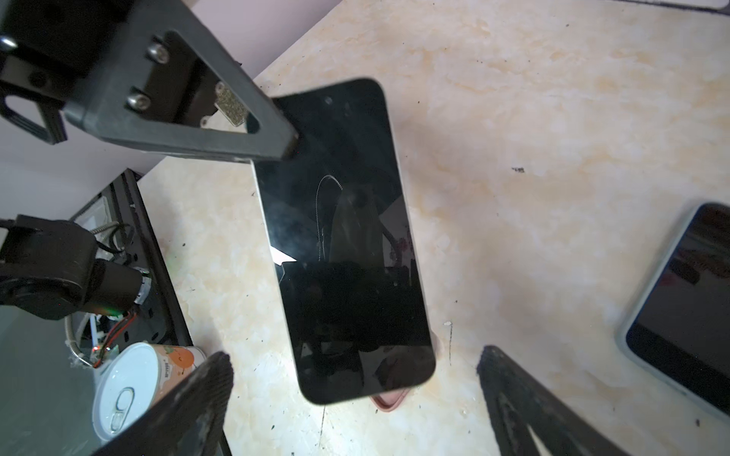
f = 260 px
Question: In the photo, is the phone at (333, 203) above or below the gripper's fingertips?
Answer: The phone at (333, 203) appears above the gripper's fingertips in the photo.

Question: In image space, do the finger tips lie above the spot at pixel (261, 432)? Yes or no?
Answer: Yes.

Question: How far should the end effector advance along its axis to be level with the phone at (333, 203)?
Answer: Looks like 0.051 metres.

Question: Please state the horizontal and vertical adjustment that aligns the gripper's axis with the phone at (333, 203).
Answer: Move the gripper 0.009 metres to the left and 0.038 metres up.

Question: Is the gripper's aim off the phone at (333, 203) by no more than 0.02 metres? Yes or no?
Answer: no

